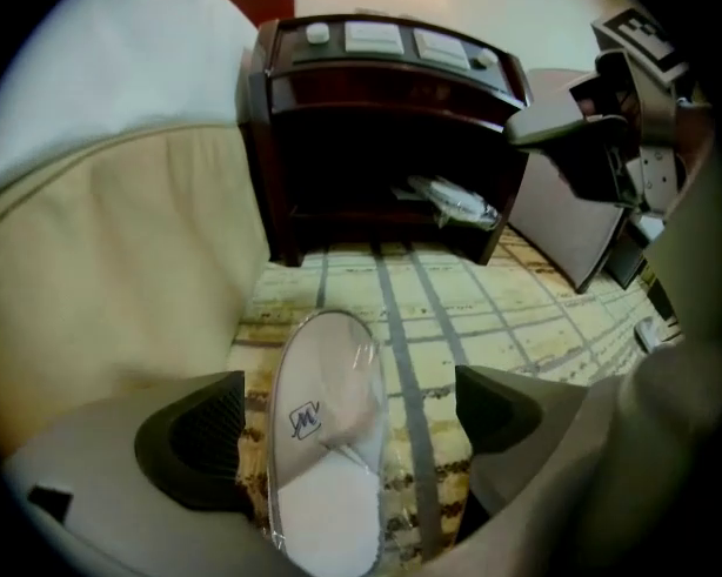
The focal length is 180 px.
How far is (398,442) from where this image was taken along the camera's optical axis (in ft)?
0.518

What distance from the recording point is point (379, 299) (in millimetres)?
317

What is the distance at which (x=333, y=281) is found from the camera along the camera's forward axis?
34.9 cm

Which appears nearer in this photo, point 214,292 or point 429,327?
point 214,292

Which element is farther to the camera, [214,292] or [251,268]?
[251,268]

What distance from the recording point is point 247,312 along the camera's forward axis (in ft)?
0.922

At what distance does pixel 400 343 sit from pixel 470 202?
282 mm

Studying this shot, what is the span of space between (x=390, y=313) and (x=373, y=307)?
3.2 centimetres

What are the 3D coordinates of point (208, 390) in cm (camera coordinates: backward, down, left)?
(-6.3, 5.2, 7.4)

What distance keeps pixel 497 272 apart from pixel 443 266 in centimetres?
15.4

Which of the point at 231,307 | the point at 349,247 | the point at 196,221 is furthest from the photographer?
the point at 349,247

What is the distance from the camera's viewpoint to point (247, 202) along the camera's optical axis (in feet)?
0.830

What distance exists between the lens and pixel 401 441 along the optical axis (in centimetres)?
15.9

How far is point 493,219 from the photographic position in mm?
315

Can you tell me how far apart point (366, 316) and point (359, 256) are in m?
0.174

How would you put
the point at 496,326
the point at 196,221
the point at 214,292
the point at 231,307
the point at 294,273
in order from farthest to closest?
the point at 294,273 → the point at 496,326 → the point at 231,307 → the point at 214,292 → the point at 196,221

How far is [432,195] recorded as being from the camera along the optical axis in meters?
0.330

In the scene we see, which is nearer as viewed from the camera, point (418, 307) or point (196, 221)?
point (196, 221)

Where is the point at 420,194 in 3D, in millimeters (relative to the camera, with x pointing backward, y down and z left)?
(-416, -242, -156)

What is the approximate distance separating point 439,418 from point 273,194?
417 millimetres

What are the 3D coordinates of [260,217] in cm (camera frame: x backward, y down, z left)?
(-30.5, -13.9, 19.7)

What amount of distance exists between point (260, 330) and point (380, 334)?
191 mm

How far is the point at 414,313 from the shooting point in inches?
11.59
